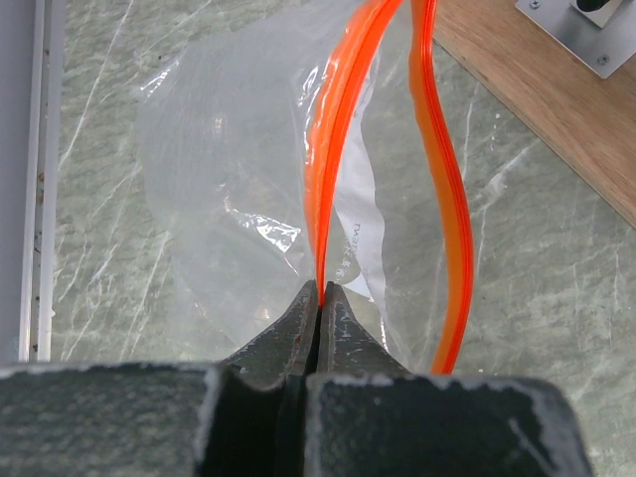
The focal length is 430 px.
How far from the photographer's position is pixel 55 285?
39.0 centimetres

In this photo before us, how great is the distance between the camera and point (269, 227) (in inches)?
14.48

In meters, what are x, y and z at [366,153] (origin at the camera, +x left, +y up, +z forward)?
(-0.042, 0.073, 0.367)

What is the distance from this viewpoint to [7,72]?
0.457 m

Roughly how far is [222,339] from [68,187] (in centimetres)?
20.8

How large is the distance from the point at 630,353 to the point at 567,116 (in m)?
0.188

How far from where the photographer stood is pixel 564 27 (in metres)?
0.346

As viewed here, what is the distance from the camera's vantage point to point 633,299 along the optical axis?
307 mm

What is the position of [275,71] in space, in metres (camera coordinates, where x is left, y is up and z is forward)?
(0.038, 0.154, 0.399)

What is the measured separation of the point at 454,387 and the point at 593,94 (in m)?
0.388

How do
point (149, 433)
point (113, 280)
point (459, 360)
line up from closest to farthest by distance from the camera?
point (149, 433) → point (459, 360) → point (113, 280)

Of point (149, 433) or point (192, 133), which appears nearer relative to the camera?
point (149, 433)

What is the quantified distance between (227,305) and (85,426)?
1.099ft

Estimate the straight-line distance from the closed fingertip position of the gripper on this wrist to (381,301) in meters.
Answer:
0.198

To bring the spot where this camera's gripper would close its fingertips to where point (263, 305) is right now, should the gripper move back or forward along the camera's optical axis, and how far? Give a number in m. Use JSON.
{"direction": "forward", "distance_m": 0.205}

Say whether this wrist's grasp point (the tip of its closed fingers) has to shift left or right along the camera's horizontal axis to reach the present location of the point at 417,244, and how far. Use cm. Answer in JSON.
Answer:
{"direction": "right", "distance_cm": 7.8}

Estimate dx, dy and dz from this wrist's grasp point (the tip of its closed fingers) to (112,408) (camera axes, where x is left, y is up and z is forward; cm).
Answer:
(1.8, 0.6, -11.6)

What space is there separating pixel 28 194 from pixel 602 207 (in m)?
0.524

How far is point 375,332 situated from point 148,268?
201mm

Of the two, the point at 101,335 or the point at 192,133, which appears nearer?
the point at 101,335

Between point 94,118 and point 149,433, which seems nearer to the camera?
point 149,433

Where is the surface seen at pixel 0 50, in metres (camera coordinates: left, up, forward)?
(0.323, 0.192, 0.454)

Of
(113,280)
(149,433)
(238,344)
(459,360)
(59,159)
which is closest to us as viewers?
(149,433)

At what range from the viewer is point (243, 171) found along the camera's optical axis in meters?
0.383

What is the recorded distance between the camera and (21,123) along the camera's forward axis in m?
0.458

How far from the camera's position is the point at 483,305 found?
1.066 feet

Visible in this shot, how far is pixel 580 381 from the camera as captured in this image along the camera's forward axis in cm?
30.2
